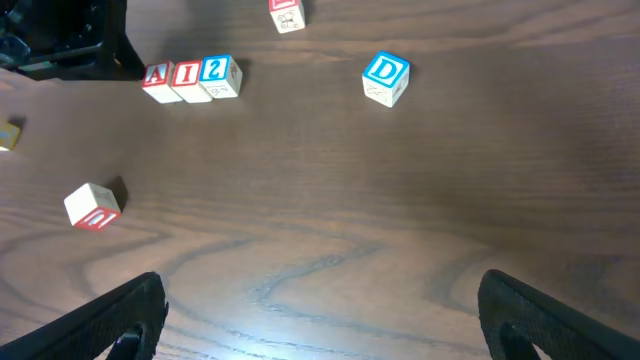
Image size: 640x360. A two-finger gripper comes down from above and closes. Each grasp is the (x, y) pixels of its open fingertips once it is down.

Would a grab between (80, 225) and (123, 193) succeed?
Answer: Yes

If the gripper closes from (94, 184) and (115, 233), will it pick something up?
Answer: Yes

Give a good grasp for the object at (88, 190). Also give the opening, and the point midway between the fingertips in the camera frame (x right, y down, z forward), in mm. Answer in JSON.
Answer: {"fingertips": [[87, 232], [124, 204]], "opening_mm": 45, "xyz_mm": [-205, 39, 312]}

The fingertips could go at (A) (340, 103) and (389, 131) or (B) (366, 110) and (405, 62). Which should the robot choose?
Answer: B

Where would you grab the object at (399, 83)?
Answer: [[368, 116], [405, 57]]

